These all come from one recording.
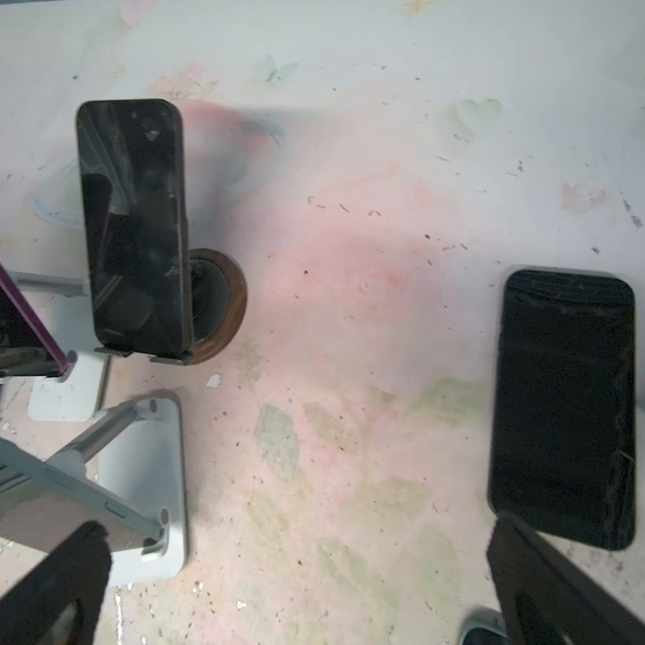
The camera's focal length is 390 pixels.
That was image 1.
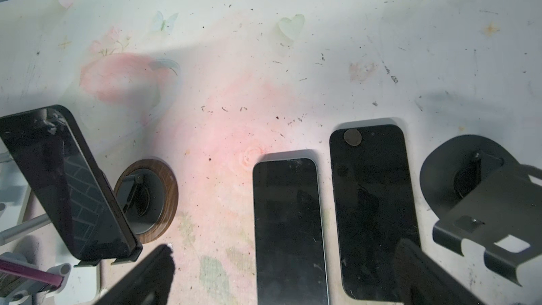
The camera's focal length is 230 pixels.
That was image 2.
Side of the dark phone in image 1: right.
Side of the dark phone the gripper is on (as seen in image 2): right
